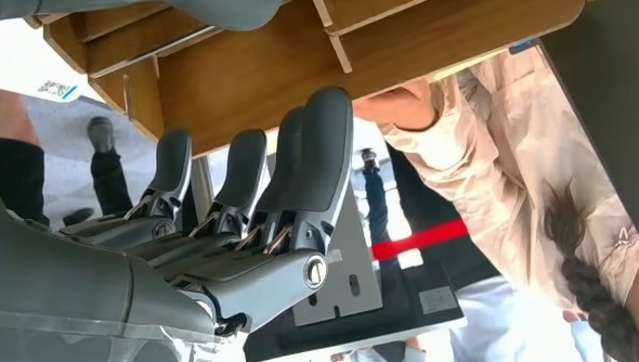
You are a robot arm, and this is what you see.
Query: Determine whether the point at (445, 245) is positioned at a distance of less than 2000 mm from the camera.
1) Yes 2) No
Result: 1)
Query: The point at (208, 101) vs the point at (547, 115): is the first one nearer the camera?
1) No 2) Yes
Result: 2)
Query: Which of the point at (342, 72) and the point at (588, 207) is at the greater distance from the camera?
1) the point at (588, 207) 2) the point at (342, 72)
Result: 1)
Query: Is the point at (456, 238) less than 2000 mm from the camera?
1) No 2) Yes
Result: 2)
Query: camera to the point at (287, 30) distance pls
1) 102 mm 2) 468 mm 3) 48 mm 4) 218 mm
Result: 4)
